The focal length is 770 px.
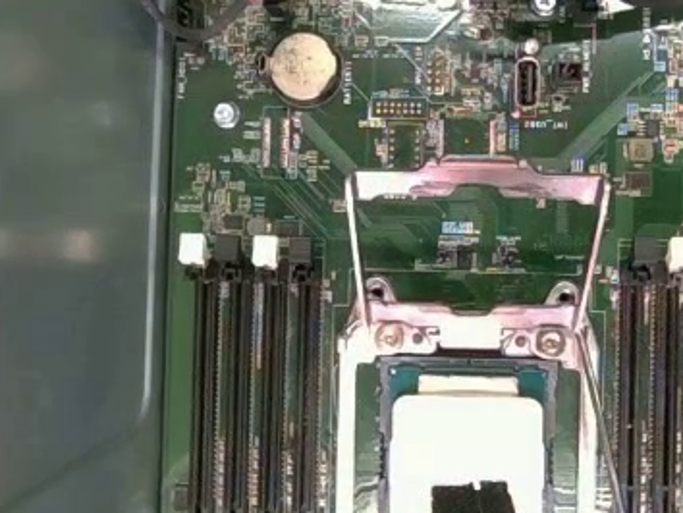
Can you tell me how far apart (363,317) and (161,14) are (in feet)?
0.321

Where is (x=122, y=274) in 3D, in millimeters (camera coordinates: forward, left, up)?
(213, 58, -5)

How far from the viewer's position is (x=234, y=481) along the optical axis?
23.4cm

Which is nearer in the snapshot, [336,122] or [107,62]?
[107,62]

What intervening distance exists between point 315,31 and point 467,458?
13.2 centimetres

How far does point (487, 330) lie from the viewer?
0.219 metres

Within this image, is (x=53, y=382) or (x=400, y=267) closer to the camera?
(x=53, y=382)

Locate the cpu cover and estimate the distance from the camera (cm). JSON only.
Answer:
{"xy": [479, 184], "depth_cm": 21.7}

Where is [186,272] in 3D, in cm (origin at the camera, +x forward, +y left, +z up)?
(22.1, 4.3, -0.4)

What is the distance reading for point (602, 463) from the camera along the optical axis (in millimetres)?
218

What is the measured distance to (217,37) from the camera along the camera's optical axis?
23.3 centimetres

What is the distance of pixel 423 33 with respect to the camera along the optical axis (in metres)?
0.224

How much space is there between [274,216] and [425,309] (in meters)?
0.053

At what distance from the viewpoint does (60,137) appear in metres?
0.177

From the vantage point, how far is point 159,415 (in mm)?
238

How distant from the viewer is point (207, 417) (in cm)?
23.0

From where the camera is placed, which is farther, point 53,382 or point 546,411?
point 546,411

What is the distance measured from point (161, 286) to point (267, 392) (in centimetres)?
4.4
